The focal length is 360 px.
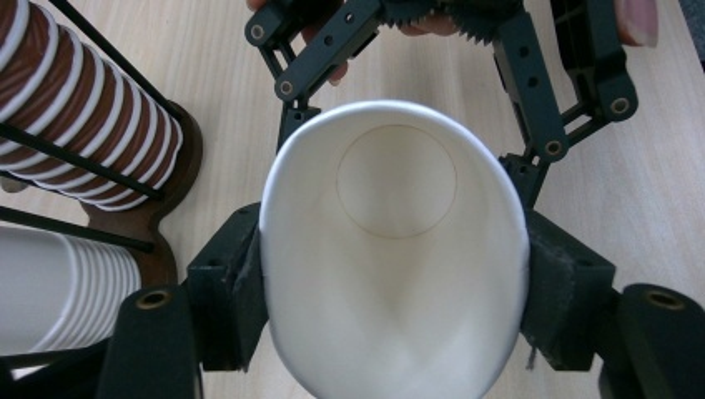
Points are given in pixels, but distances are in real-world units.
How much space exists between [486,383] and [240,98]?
267 millimetres

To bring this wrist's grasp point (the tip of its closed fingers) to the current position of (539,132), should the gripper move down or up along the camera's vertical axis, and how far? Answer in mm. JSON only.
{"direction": "up", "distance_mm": 30}

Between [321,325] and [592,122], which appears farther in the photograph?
[592,122]

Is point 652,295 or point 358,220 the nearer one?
point 652,295

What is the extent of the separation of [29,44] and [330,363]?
0.20 meters

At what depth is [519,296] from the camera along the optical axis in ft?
0.26

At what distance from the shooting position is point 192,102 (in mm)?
296

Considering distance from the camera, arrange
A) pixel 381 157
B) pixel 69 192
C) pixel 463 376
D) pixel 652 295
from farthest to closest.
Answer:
1. pixel 69 192
2. pixel 381 157
3. pixel 463 376
4. pixel 652 295

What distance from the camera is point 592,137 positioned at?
21.5 cm

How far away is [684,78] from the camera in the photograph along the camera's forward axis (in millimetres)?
213

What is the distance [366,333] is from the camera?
99mm

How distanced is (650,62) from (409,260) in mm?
213

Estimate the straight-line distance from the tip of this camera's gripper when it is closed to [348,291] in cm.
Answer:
2.4

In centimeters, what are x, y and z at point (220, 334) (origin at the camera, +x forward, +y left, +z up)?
(7.0, 2.6, -2.6)

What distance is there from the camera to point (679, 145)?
20.2 centimetres

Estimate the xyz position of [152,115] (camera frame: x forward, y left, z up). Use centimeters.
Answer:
(23.9, 13.4, 5.6)

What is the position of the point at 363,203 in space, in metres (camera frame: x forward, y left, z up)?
(0.151, -0.004, -0.002)

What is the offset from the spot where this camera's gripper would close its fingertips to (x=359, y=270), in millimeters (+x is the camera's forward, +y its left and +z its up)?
(14, 7, -17)

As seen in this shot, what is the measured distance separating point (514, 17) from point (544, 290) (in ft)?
0.28

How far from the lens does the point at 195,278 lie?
0.07m

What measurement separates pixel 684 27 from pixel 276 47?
0.834 ft

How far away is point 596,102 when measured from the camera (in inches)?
4.64

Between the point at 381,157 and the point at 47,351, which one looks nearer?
the point at 381,157

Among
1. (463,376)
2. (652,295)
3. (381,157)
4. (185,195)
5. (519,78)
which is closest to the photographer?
(652,295)

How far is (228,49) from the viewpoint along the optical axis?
12.03 inches

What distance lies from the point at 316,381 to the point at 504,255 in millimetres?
53

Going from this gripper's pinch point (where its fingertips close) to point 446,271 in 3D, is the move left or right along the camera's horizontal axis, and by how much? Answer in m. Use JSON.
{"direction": "right", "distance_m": 0.020}
